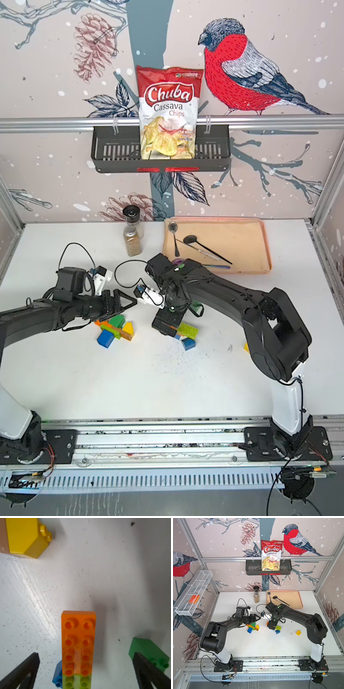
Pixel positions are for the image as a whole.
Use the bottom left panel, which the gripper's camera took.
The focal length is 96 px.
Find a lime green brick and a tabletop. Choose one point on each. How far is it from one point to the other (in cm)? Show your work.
Lime green brick: pixel (76, 681), depth ~ 10.6 cm
Tabletop: pixel (7, 606), depth ~ 13.9 cm
Gap in the image plane ~ 12.8 cm
Depth gap = 13.9 - 10.6 = 3.3 cm
Distance = sqrt(gap in the image plane**2 + depth gap**2) = sqrt(12.8**2 + 3.3**2) = 13.2 cm
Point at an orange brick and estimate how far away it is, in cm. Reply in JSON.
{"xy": [78, 636], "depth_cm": 9.1}
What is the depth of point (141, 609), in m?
0.148
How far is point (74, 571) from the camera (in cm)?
13.0
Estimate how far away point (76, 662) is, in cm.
9.9
